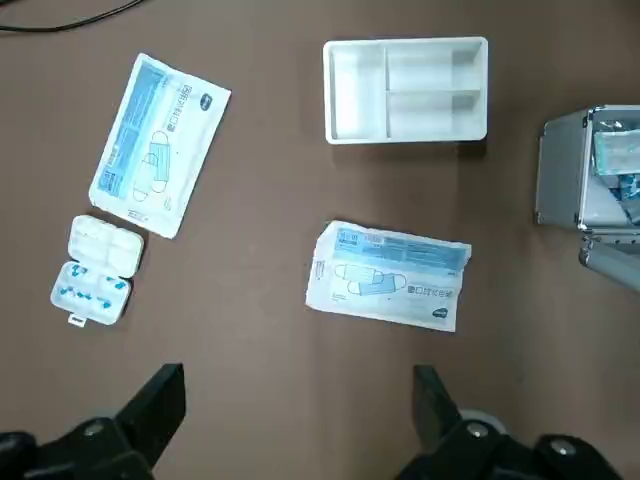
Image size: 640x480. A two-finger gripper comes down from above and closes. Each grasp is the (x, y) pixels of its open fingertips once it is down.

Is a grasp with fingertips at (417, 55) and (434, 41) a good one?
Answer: No

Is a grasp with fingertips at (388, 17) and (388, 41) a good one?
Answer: No

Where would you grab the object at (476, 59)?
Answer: [[402, 37], [402, 61]]

